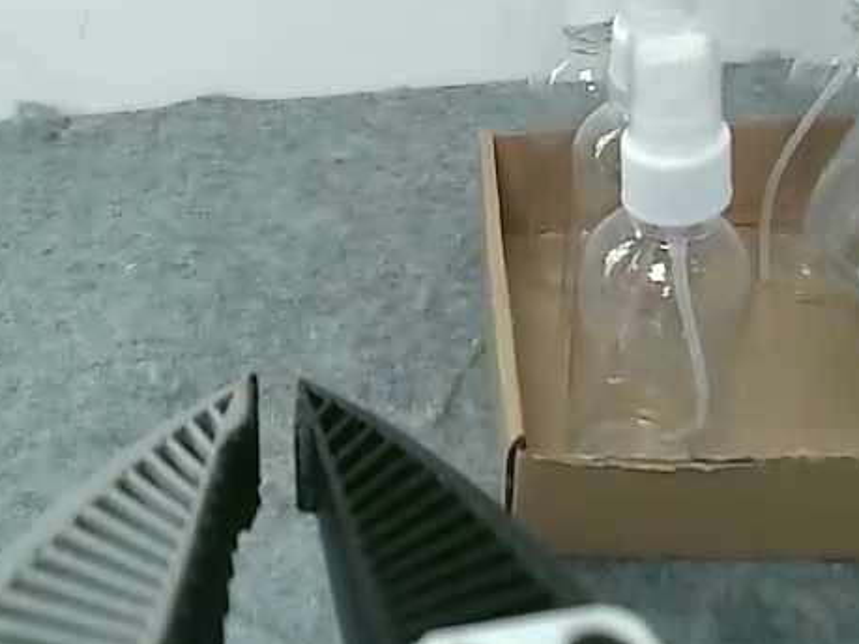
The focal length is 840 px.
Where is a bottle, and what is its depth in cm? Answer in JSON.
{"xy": [665, 291], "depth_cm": 20.8}
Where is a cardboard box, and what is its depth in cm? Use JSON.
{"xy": [822, 459], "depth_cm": 20.5}
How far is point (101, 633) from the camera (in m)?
0.079
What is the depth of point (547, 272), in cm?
34.4
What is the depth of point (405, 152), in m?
0.426
